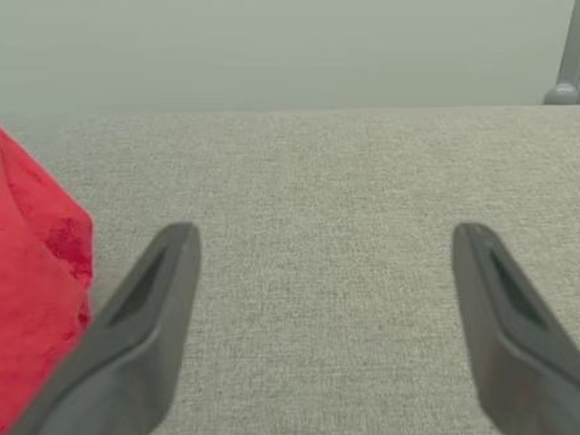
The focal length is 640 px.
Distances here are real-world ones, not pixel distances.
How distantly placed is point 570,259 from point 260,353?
15.1 cm

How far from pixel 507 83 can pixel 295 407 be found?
2.085ft

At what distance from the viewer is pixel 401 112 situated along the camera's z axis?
0.45m

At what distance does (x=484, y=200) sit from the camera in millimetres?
332

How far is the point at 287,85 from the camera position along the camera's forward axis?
29.88 inches

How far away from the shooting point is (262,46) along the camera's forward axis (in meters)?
0.73

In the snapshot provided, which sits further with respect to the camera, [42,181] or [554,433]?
[42,181]

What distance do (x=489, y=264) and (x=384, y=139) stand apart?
12.39 inches

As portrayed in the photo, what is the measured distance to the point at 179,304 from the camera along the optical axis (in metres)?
0.09

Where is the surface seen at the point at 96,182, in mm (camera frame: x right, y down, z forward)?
(-111, -20, 366)

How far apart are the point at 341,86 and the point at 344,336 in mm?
546

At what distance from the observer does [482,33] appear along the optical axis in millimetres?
723

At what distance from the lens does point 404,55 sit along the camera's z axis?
0.74 m

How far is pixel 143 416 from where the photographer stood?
81 millimetres

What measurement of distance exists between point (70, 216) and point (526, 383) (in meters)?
0.21

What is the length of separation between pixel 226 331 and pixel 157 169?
0.471 feet

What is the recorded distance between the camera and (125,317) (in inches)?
3.35

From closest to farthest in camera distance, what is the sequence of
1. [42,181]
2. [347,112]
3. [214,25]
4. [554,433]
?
[554,433] → [42,181] → [347,112] → [214,25]

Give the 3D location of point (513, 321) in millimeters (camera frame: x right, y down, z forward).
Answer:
(29, 14, 83)

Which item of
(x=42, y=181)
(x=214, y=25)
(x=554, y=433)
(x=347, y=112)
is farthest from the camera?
(x=214, y=25)

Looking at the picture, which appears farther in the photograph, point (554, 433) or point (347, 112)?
point (347, 112)

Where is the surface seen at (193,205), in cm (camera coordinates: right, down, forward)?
(-5.1, -0.7, 33.8)

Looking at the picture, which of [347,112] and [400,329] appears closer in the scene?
[400,329]
